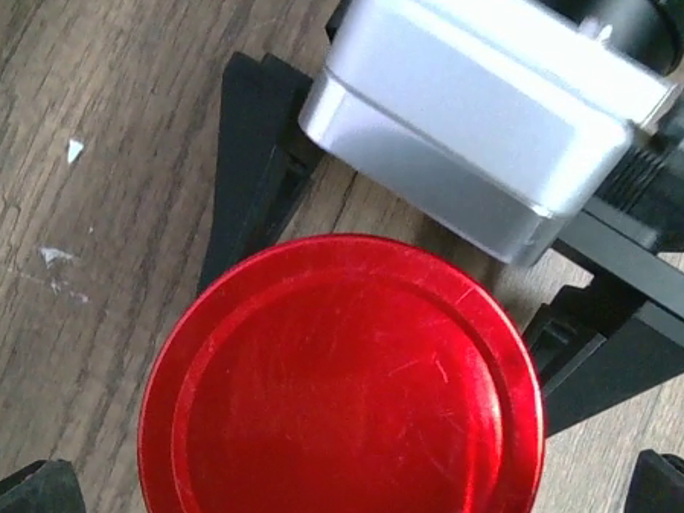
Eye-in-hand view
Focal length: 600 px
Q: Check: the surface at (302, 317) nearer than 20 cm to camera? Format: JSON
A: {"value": true}
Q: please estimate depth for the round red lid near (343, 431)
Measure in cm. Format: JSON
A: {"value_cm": 9.4}
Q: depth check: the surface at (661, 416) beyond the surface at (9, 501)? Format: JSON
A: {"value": true}
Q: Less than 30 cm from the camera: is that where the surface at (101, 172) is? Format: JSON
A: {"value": true}
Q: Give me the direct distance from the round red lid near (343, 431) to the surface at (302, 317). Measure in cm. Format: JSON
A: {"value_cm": 1.9}
